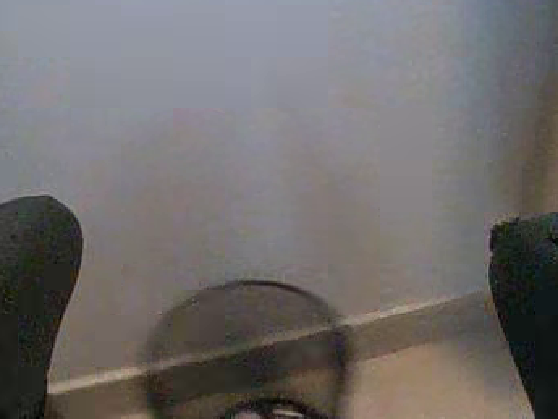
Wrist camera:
the wastebasket at (x=251, y=405) distance from lens: 99.3 cm
distance from the point at (x=317, y=175) to the wastebasket at (x=251, y=405): 37.3 cm
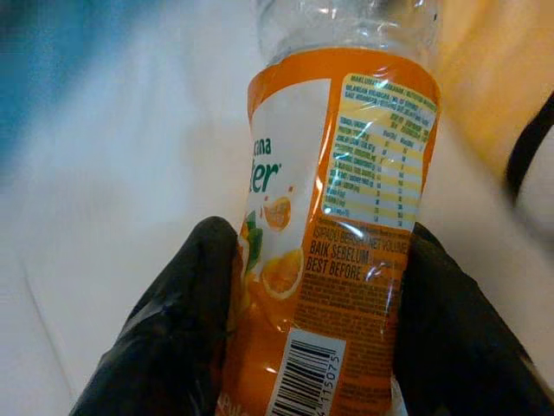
the point at (x=417, y=78) distance from lens: 7.5 cm
distance from the point at (x=241, y=385) to the point at (x=369, y=203): 4.3 cm
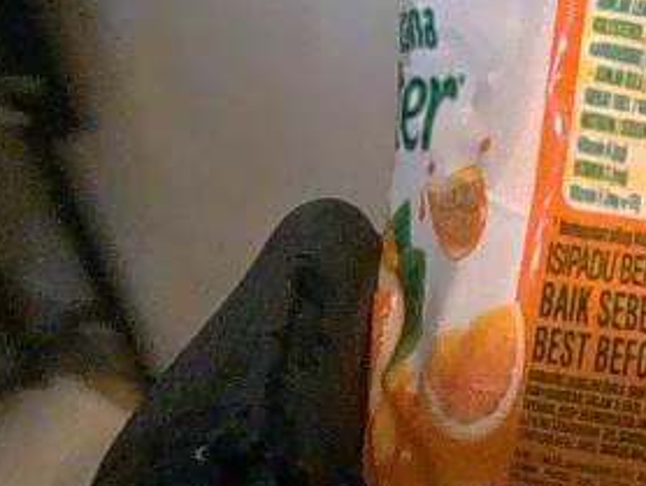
the orange label at (x=621, y=240) distance from lens: 6.6 cm
distance from the point at (x=612, y=442) to the point at (x=621, y=263): 1.3 cm
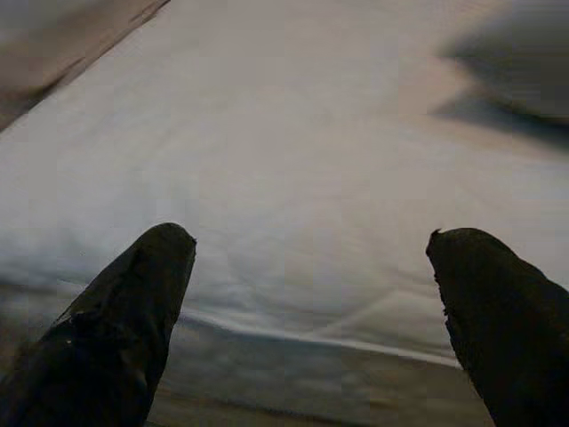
the mattress at (x=293, y=179) distance from lens: 36.2 cm
distance from the point at (x=475, y=172) to the mattress at (x=293, y=179): 17.0 cm
